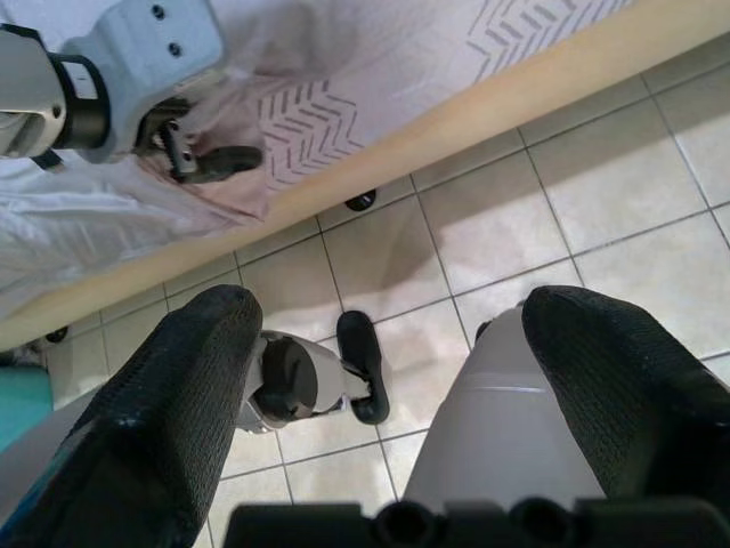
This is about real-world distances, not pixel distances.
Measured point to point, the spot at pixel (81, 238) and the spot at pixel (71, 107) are 31.1 cm apart.
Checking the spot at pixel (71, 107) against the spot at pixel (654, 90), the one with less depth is the spot at pixel (71, 107).
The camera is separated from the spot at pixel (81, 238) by 48.8 cm.
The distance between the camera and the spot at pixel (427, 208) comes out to 74.6 cm.
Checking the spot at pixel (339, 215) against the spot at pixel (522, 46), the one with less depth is the spot at pixel (522, 46).
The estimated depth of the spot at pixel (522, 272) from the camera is 68.9 cm.
